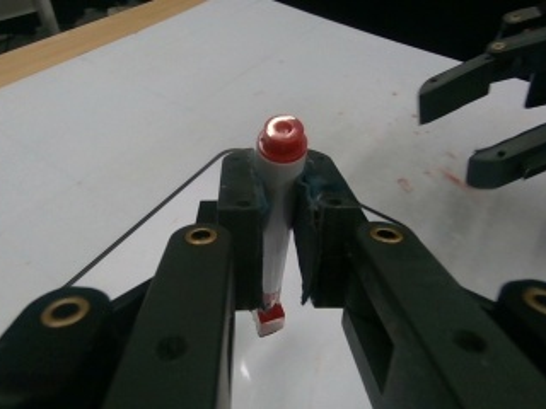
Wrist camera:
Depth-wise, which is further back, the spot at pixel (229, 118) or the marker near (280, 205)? The spot at pixel (229, 118).
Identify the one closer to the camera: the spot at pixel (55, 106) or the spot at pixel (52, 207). The spot at pixel (52, 207).
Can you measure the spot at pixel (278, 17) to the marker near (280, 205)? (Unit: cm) 45.5 centimetres.
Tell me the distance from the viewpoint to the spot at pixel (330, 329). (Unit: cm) 20.3 centimetres.
